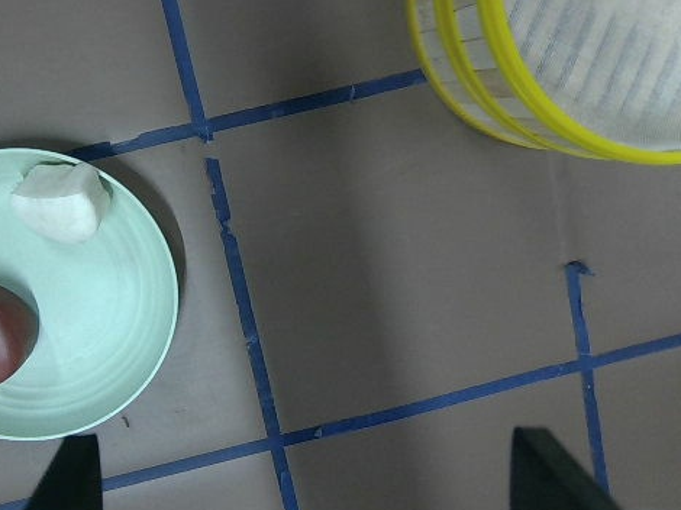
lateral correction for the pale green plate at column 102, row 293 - Left by 12 cm
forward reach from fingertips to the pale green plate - 30 cm
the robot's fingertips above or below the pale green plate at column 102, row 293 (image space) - Below
